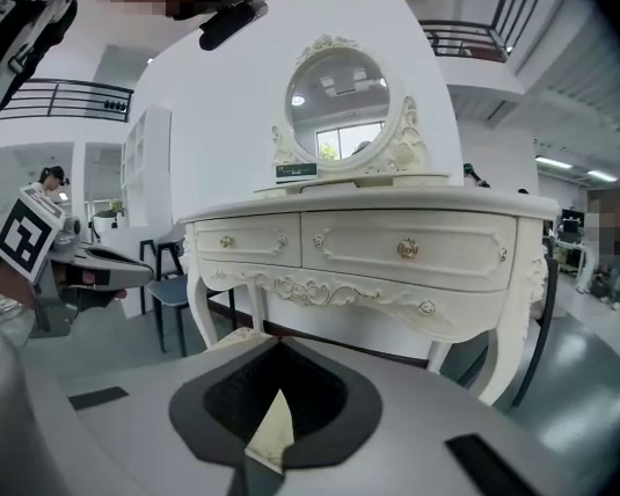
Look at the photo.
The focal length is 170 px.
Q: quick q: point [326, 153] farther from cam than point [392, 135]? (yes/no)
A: Yes
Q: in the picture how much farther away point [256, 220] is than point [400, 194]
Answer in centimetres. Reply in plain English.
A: Along the optical axis, point [256, 220] lies beyond point [400, 194] by 14.4 cm.
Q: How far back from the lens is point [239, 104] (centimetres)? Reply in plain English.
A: Looking through the camera, point [239, 104] is about 73.9 cm away.
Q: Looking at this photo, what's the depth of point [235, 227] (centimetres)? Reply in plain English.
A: The distance from the camera to point [235, 227] is 41.6 cm.
